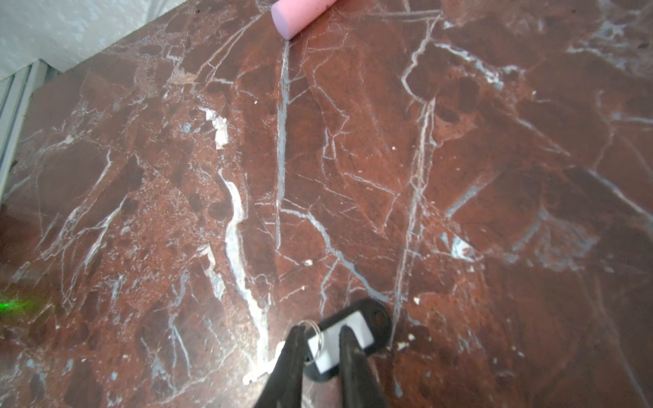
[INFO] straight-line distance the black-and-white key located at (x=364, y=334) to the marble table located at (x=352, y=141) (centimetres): 10.7
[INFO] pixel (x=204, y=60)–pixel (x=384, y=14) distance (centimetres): 17.4
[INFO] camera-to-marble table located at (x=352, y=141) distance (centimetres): 15.4
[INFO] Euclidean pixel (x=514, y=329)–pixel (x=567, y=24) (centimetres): 18.0
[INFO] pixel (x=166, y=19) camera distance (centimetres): 28.1
